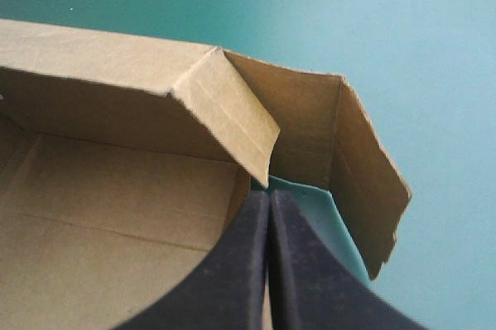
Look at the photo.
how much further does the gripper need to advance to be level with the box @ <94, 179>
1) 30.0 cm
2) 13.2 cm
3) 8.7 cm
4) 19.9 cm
1
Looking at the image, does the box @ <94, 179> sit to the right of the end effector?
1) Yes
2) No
2
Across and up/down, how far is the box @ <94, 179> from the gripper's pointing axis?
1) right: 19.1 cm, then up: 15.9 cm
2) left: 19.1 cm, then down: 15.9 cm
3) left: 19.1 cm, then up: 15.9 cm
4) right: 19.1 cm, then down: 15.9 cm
2
